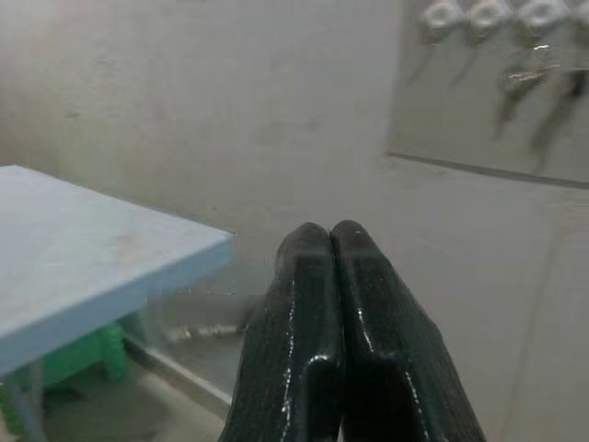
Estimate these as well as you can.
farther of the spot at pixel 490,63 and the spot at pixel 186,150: the spot at pixel 186,150
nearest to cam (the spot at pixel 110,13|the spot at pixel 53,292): the spot at pixel 53,292
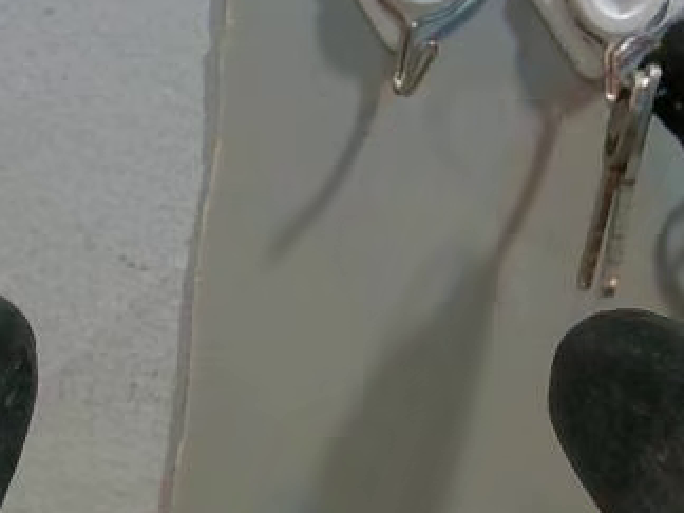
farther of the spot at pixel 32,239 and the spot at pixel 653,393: the spot at pixel 32,239
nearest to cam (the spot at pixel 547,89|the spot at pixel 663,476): the spot at pixel 663,476
